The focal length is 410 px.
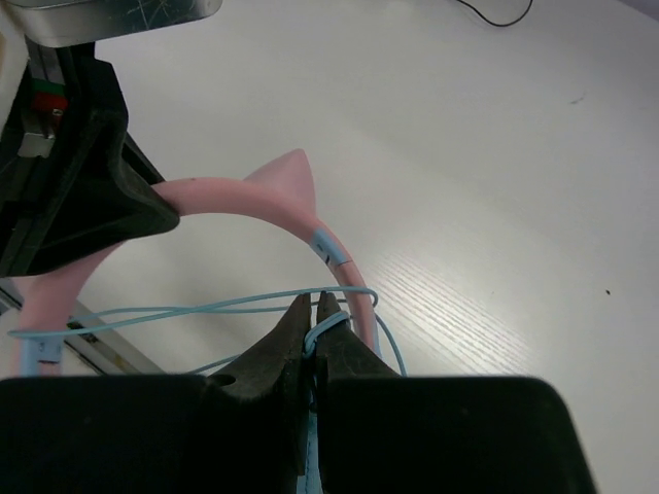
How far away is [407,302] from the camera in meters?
0.389

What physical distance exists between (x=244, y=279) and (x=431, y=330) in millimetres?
183

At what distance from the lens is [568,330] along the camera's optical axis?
0.388m

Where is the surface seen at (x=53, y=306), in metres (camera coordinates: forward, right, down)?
(0.192, -0.133, 0.027)

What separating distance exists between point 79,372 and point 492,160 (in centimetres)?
45.6

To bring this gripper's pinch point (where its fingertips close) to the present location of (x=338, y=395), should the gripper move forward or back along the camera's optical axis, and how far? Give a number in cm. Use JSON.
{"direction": "back", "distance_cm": 11.6}

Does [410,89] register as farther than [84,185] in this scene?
Yes

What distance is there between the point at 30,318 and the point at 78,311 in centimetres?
20.5

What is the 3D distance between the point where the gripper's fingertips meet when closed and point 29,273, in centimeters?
11.9

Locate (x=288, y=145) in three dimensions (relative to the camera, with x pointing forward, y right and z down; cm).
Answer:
(43.7, -4.6, -11.2)

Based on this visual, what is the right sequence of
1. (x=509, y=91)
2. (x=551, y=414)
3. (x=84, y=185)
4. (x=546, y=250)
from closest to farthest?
(x=551, y=414), (x=84, y=185), (x=546, y=250), (x=509, y=91)

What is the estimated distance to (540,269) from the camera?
0.407 metres

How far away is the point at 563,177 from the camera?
443 millimetres

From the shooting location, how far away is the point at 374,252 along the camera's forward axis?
403 mm

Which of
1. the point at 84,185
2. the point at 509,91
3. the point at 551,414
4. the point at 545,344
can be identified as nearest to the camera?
the point at 551,414

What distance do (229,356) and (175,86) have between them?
303 mm

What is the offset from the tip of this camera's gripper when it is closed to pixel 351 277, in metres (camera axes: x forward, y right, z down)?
(0.061, 0.016, -0.005)

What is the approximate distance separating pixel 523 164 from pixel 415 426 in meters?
0.475

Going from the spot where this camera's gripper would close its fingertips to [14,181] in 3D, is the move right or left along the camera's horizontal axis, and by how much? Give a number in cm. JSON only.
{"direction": "left", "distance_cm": 8.6}

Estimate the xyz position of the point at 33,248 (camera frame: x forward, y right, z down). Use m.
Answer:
(0.149, -0.110, -0.001)

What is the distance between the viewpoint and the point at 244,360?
87mm

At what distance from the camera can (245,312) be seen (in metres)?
0.376

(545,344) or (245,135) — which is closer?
(545,344)

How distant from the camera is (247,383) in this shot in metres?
0.072

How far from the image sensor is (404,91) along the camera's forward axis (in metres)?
0.468

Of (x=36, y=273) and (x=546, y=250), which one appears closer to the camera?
(x=36, y=273)

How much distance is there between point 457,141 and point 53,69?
16.20 inches
